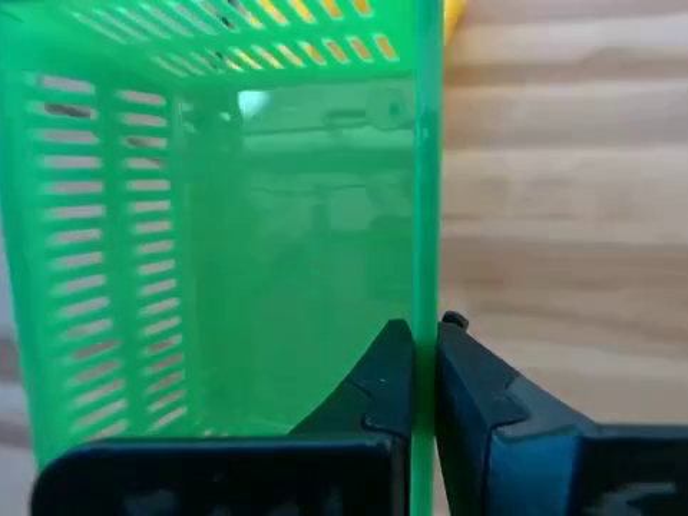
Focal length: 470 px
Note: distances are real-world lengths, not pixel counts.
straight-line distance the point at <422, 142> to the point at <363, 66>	90 mm.
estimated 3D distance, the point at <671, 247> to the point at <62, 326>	288 mm.
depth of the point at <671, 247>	246 mm.
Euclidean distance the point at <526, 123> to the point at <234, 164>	191 mm.
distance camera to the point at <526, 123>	281 mm.
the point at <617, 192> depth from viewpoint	259 mm.
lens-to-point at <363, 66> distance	166 mm.
